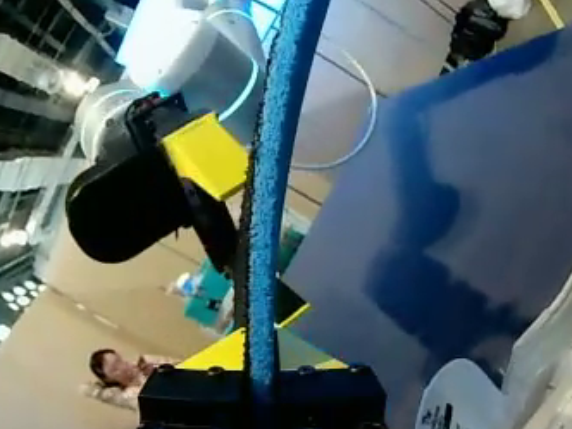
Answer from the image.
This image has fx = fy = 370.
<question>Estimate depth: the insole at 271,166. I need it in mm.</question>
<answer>68 mm.</answer>
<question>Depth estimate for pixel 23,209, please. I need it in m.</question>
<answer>5.604 m.</answer>
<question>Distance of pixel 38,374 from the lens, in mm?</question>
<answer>1846 mm.</answer>
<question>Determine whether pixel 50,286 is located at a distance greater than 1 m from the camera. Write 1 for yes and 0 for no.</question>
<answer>1</answer>
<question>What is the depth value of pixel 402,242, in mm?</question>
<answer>575 mm.</answer>
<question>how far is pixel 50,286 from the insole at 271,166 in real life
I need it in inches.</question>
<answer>117.7 in.</answer>
